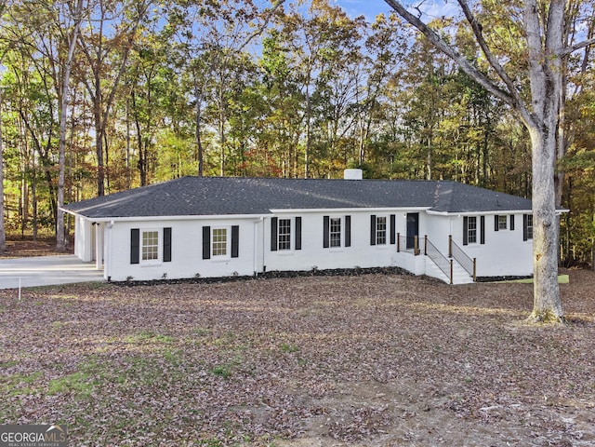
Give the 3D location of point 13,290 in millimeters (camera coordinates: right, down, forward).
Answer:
(-8060, 1886, 11930)

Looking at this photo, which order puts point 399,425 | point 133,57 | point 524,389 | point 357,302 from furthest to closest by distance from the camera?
1. point 133,57
2. point 357,302
3. point 524,389
4. point 399,425

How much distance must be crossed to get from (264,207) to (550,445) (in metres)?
12.8

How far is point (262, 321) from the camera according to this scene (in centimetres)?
970

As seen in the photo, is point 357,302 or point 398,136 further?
point 398,136

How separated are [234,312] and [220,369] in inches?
149

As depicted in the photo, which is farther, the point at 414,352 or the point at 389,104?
the point at 389,104

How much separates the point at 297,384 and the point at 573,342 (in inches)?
243

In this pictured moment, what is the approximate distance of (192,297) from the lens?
476 inches

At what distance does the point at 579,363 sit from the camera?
7.40 m

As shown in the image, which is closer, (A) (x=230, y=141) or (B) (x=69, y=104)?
(B) (x=69, y=104)

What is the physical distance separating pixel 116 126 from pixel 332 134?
1563 centimetres

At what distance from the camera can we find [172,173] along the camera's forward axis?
31.2 meters

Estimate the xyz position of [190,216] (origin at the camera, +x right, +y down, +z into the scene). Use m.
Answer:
(-3.68, -0.24, 14.42)

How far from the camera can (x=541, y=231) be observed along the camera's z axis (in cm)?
1027

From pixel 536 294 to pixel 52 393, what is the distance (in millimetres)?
10408

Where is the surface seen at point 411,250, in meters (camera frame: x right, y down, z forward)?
(5.11, 1.19, 18.84)

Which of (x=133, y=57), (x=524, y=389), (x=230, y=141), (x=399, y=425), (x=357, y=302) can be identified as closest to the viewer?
(x=399, y=425)

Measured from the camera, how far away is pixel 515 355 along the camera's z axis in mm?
7832

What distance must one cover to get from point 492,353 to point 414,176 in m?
28.1

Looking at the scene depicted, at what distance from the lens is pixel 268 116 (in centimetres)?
2916

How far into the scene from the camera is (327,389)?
6129mm

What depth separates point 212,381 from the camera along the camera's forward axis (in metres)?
6.26
